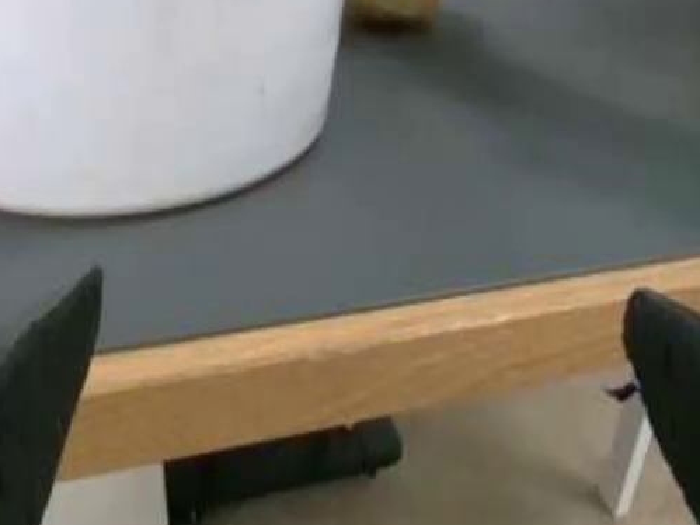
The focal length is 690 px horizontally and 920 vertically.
In this image, the depth of the point at column 686, row 253 is roughly 0.277 meters.
Seen from the camera, the point at column 491, row 347 lies further off than the point at column 133, row 348 by about 0.033 meters.
The camera sees the point at column 142, row 14 at a depth of 0.223 meters.
